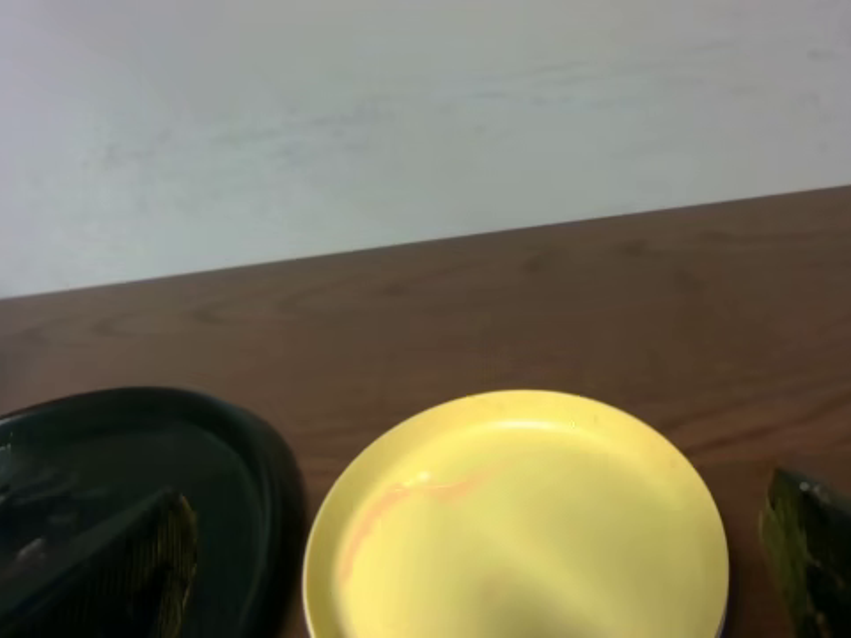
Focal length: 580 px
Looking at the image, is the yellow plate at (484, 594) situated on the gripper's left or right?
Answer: Right
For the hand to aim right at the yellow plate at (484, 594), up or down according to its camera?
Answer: Down
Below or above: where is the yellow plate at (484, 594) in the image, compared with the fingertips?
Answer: Below
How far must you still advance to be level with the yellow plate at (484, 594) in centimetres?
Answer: 11.4 centimetres
